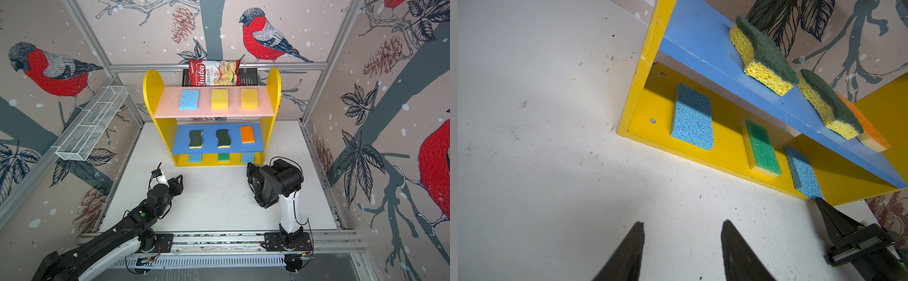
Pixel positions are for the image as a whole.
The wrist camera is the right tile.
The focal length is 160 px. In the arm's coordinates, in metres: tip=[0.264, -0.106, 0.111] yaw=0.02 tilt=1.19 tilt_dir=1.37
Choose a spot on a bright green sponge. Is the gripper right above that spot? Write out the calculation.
Bright green sponge: at (762, 148)
Going straight down, the gripper lands at: (632, 247)
Error right in the image ≈ 0.230 m
Error up in the image ≈ 0.166 m
Image right, in the arm's axes = (cos(yaw), sin(yaw)) = (cos(0.02), sin(0.02)) = (1.000, 0.020)
Image up, in the arm's axes = (-sin(yaw), cos(yaw)) = (-0.020, 1.000)
Move = error right × image right + error up × image up = 0.230 × (1.000, 0.020) + 0.166 × (-0.020, 1.000) = (0.227, 0.171) m
Goal = tip + move = (0.264, -0.106) + (0.227, 0.171) = (0.491, 0.065) m
Distance to move = √(0.227² + 0.171²) = 0.284 m
Lined up (within 0.02 m)? 0.284 ≥ 0.02, so no
